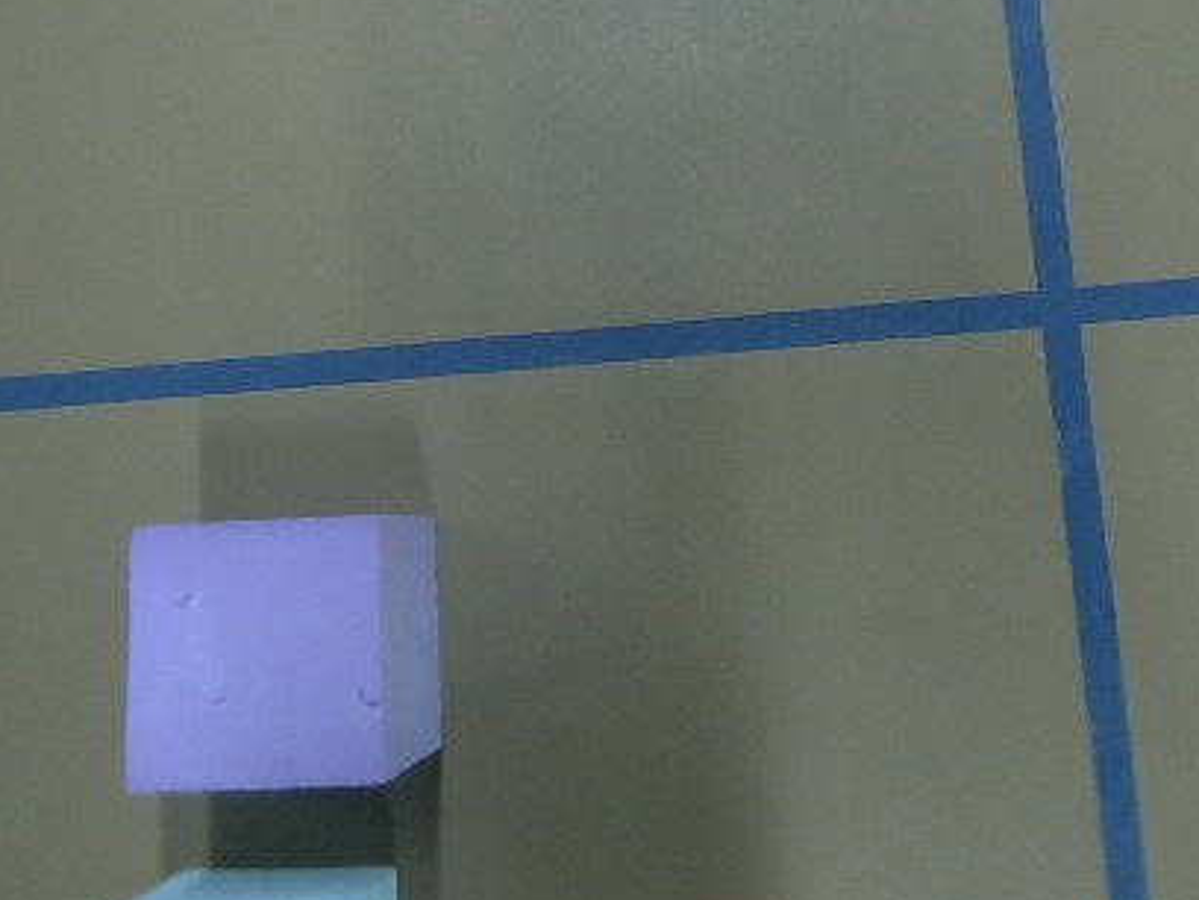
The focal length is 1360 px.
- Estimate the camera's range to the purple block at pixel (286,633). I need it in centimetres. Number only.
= 31.4
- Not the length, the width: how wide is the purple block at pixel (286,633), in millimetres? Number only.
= 76
